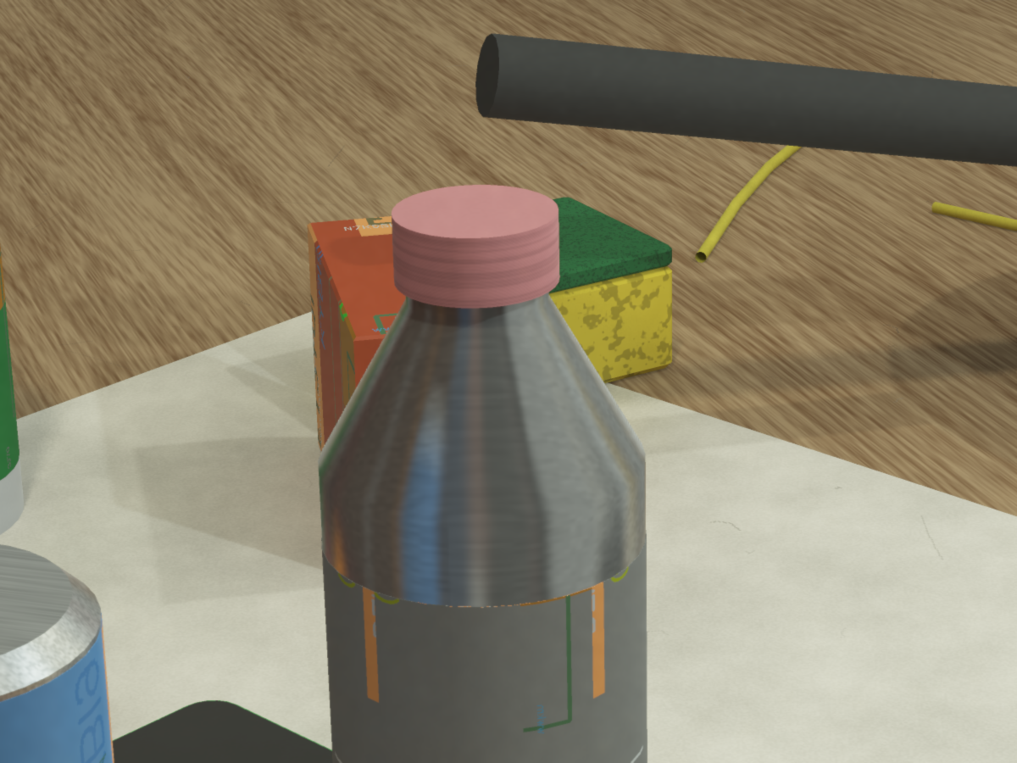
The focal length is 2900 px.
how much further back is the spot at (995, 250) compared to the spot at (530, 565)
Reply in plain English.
It's 45.3 centimeters farther away.
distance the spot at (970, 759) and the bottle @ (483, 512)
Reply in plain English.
18.8 centimeters
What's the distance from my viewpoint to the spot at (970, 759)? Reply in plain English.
About 65.1 centimeters.
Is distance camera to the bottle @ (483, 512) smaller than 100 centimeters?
yes
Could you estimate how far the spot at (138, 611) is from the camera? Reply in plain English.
Somewhere near 72.9 centimeters.
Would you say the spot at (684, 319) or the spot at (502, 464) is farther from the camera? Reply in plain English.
the spot at (684, 319)
